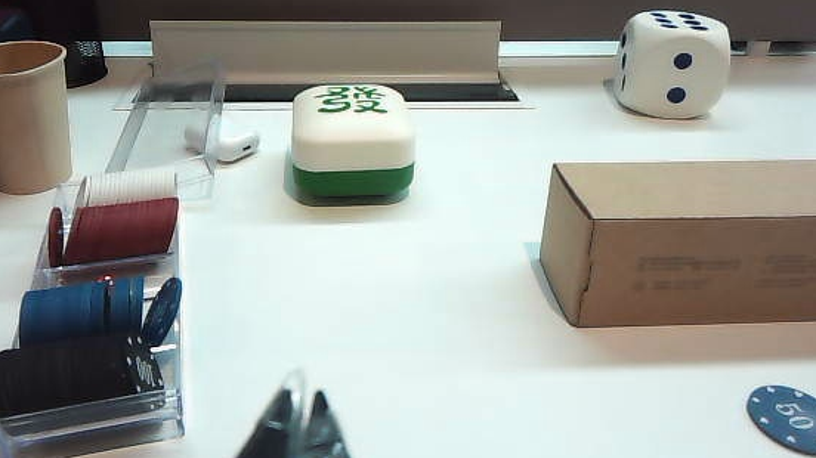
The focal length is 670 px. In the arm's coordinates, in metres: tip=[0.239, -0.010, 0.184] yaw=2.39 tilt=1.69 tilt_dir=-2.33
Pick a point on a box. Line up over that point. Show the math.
Box: at (686, 241)
Where the gripper would land: below the picture
Error right in the picture ≈ 0.168 m
Error up in the picture ≈ 0.226 m
Picture right, in the arm's axes = (cos(yaw), sin(yaw)) = (cos(2.39), sin(2.39)) = (-0.731, 0.683)
Picture up, in the arm's axes = (-sin(yaw), cos(yaw)) = (-0.683, -0.731)
Move = error right × picture right + error up × picture up = 0.168 × (-0.731, 0.683) + 0.226 × (-0.683, -0.731) = (-0.277, -0.050) m
New position = tip + move = (0.239, -0.010) + (-0.277, -0.050) = (-0.038, -0.060) m
Distance to move = √((-0.277)² + (-0.050)²) = 0.281 m
Already lined up (within 0.02 m)? 0.281 ≥ 0.02, so no
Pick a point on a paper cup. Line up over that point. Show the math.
Paper cup: at (14, 114)
Where the gripper would land: below the picture
Error right in the picture ≈ -0.228 m
Error up in the picture ≈ 0.347 m
Picture right, in the arm's axes = (cos(yaw), sin(yaw)) = (cos(2.39), sin(2.39)) = (-0.731, 0.683)
Picture up, in the arm's axes = (-sin(yaw), cos(yaw)) = (-0.683, -0.731)
Move = error right × picture right + error up × picture up = -0.228 × (-0.731, 0.683) + 0.347 × (-0.683, -0.731) = (-0.070, -0.409) m
New position = tip + move = (0.239, -0.010) + (-0.070, -0.409) = (0.169, -0.419) m
Distance to move = √((-0.070)² + (-0.409)²) = 0.415 m
Already lined up (within 0.02 m)? 0.415 ≥ 0.02, so no
